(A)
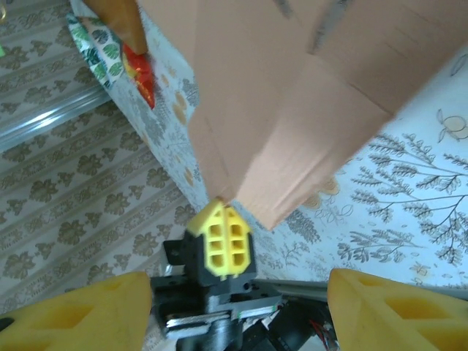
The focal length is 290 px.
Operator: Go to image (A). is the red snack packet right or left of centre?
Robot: left
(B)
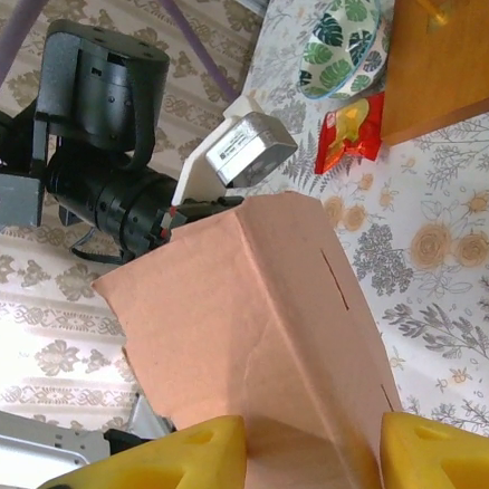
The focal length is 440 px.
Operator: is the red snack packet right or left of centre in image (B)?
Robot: right
